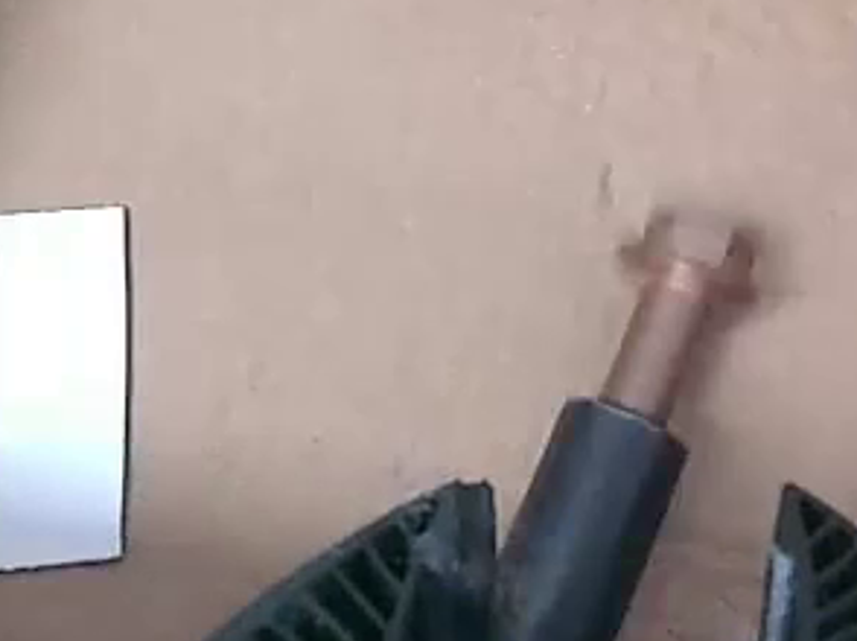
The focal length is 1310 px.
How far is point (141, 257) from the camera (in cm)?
18.7
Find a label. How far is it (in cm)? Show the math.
Pixel: (59, 386)
Edges: (55, 567), (60, 212)
Apparent size = √((60 − 55)² + (567 − 212)²) = 355 px
True size ≈ 5.0 cm
Distance = focal length × true size ÷ apparent size = 1310 × 5.0 ÷ 355 = 18.5 cm
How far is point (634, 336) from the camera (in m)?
0.18
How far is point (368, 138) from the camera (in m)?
0.20
